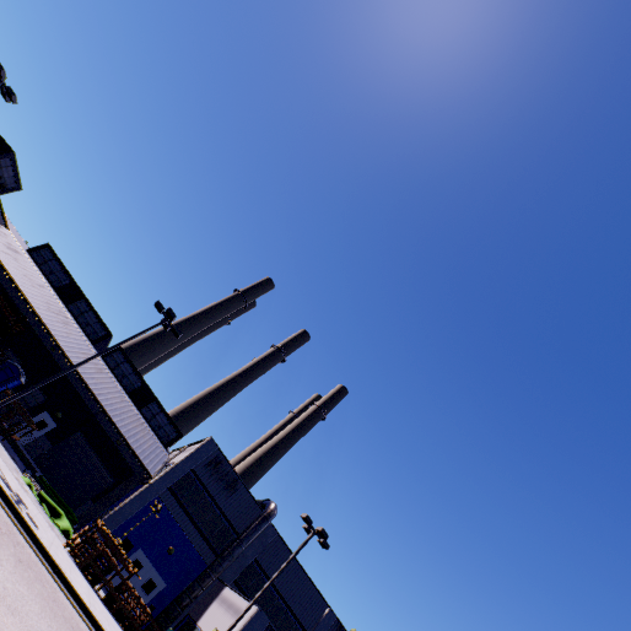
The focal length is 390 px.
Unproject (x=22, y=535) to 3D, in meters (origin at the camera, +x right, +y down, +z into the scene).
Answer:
(-10.01, 7.60, 13.55)

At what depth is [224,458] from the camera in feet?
98.1

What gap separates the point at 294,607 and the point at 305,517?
11068 millimetres

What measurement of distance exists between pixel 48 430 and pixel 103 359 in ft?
26.5

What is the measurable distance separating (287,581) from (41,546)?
67.4 feet

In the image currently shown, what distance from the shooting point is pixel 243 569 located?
2766 centimetres

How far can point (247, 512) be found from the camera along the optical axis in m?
29.3

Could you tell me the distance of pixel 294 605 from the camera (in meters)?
28.5

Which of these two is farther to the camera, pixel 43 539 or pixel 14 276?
pixel 14 276

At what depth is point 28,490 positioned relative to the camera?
2139cm

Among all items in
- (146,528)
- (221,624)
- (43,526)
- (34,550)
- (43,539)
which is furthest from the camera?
(146,528)

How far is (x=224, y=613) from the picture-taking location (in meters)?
22.4

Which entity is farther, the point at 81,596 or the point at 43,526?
the point at 43,526

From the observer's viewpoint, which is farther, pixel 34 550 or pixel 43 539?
pixel 43 539

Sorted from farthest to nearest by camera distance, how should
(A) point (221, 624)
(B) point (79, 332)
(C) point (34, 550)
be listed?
(B) point (79, 332) > (A) point (221, 624) > (C) point (34, 550)

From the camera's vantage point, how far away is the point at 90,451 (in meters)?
32.5

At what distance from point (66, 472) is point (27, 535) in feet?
66.6

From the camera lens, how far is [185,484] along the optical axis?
2817 centimetres

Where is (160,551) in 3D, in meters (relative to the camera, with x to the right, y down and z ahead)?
(-10.28, 15.77, 25.92)

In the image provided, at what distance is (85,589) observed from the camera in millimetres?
15834

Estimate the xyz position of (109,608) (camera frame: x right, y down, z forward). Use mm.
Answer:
(-9588, 13739, 18232)

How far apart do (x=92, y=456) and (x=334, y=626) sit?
2343 cm

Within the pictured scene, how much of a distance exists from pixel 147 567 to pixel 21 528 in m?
14.7
